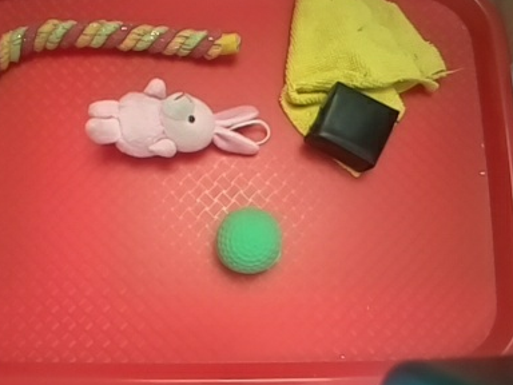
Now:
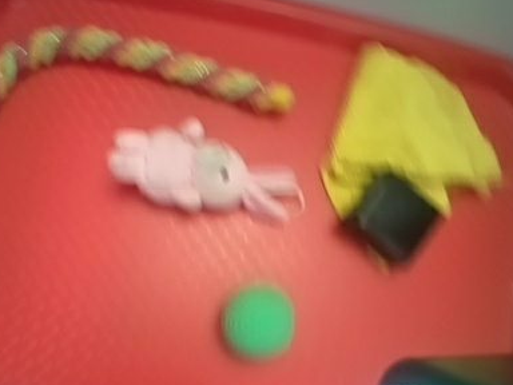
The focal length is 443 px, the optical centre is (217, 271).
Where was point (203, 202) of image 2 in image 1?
[179, 150]
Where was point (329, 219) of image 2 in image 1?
[295, 141]
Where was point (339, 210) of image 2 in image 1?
[302, 130]
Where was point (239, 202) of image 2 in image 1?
[211, 143]
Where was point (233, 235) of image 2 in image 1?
[210, 172]
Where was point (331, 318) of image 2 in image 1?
[317, 231]
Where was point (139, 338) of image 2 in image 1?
[148, 283]
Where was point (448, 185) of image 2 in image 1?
[398, 88]
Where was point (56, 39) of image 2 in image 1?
[19, 36]
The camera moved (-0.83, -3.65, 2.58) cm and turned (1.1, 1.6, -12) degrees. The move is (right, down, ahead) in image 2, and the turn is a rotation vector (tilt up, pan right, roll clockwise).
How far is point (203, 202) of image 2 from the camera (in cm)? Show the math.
Match in image 1: (179, 150)
Lens distortion: small
Without the rotation = (179, 150) rotated by (-1.1, -1.6, 12) degrees = (192, 152)
Parallax in y = 152 − 202 = -50 px
Pixels from centre = 152 − 271 = -119 px
Depth = (focal length × move down − pixels from centre × move ahead) / parallax = (443 × (-3.65) − (-119) × 2.58) / (-50) = (-1616.95 − (-307.02)) / (-50) = -1309.93 / (-50) = 26.2 cm
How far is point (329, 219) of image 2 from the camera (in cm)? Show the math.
Match in image 1: (295, 141)
Lens distortion: small
Without the rotation = (295, 141) rotated by (-1.1, -1.6, 12) degrees = (306, 168)
Parallax in y = 168 − 219 = -51 px
Pixels from centre = 168 − 271 = -103 px
Depth = (focal length × move down − pixels from centre × move ahead) / parallax = (443 × (-3.65) − (-103) × 2.58) / (-51) = (-1616.95 − (-265.74)) / (-51) = -1351.21 / (-51) = 26.5 cm
